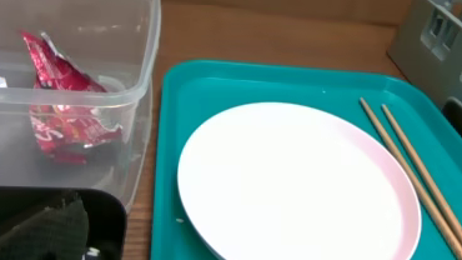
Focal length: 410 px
how much to nudge the hand left or right for the red sauce packet at pixel (74,128) I'd say 11.4 centimetres to the left.
If the gripper were to line up with the teal tray at pixel (210,86), would it shift left or right? It's left for the teal tray at pixel (210,86).
Suppose you drive the end effector forward by 6 centimetres. Would you still come up short of the red sauce packet at pixel (74,128)? Return a boolean. true
Going 10 centimetres along the direction the fingers point: short of the teal tray at pixel (210,86) still? Return a boolean. true
